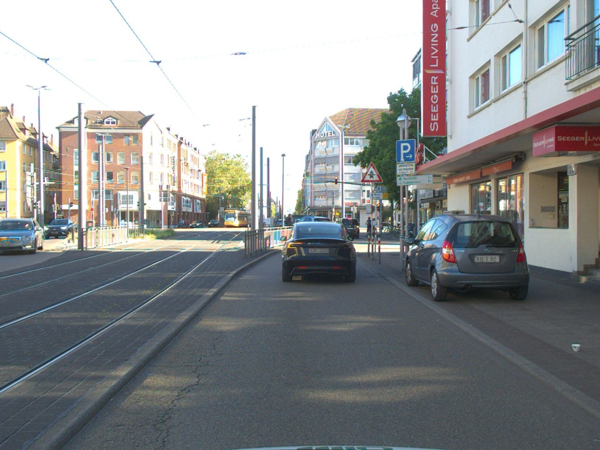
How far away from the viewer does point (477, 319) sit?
9220 millimetres

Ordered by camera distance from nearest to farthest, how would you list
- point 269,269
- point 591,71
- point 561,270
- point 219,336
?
point 219,336 < point 591,71 < point 561,270 < point 269,269

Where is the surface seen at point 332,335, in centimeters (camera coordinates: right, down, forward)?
(43, 141, 810)

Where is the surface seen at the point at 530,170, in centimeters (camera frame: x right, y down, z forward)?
(663, -148, 1723)

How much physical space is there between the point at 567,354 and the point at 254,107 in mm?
23494

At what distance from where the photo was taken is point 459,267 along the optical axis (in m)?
11.0

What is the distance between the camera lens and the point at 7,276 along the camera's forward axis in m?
16.3

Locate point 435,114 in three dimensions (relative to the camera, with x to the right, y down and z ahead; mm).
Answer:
(5799, -4535, 25832)

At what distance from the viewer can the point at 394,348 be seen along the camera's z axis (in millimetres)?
7320

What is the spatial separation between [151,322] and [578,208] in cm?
1060

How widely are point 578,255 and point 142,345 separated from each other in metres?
11.2

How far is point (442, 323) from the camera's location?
9.19 m

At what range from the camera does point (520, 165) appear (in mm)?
18070

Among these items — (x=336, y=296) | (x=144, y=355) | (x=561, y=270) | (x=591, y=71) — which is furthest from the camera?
(x=561, y=270)

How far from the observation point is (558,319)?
9.10 meters

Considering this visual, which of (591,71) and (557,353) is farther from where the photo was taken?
(591,71)

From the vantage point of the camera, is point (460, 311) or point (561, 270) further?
point (561, 270)

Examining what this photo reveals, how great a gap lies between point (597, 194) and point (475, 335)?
1127 cm

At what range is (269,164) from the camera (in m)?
52.7

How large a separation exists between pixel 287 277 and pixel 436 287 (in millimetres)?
4342

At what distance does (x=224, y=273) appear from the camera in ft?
53.3

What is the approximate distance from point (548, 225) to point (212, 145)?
22700 millimetres
